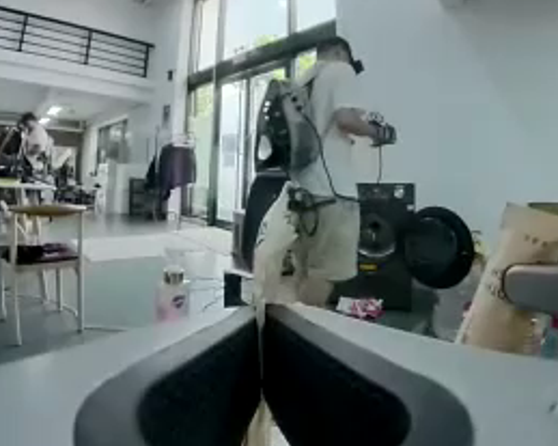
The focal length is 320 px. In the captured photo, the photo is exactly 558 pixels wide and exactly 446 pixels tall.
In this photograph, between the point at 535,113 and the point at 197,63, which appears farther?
the point at 197,63

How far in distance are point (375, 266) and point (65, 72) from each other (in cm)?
522.6

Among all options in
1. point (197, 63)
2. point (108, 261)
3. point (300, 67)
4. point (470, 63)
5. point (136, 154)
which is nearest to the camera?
point (470, 63)

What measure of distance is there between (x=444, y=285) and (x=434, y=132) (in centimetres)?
123.0

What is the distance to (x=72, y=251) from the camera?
5.077ft

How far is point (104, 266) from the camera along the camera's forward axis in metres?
2.667

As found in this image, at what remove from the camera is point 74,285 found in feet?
6.982

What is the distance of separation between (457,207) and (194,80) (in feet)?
13.701

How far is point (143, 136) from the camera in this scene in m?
5.366

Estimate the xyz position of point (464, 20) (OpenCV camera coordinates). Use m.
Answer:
(1.494, -1.504, 2.036)

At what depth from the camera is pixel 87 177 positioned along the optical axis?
5727 mm

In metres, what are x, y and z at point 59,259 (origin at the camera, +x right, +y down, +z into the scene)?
(-1.048, 0.220, 1.423)

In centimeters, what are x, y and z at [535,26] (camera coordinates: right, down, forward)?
(189.2, -129.0, 172.6)

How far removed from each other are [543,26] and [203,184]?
4.543 metres

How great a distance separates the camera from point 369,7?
250.0 centimetres

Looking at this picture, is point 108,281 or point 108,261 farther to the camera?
point 108,261

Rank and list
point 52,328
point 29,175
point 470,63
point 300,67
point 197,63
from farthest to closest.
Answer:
point 197,63
point 300,67
point 470,63
point 29,175
point 52,328

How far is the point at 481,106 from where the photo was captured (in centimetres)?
212.4

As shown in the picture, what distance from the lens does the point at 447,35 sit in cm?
215.3

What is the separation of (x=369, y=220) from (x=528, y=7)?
78.73 inches

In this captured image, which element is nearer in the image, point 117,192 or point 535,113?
point 535,113

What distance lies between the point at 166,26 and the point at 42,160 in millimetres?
3142

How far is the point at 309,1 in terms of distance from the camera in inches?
126.59
